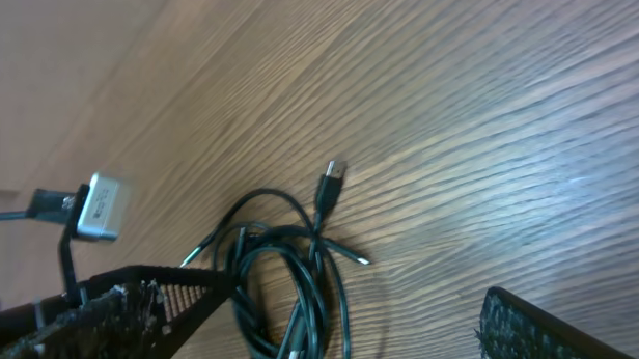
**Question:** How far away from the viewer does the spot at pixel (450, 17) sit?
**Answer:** It's roughly 0.225 meters from the lens.

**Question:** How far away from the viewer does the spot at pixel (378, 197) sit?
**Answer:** It's roughly 0.242 meters from the lens.

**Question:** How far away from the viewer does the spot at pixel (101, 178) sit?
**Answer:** It's roughly 0.221 meters from the lens.

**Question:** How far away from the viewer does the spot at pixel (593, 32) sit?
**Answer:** It's roughly 0.177 meters from the lens.

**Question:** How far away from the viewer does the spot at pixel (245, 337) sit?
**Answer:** It's roughly 0.283 meters from the lens.

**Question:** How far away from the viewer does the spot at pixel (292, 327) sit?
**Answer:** It's roughly 0.250 meters from the lens.

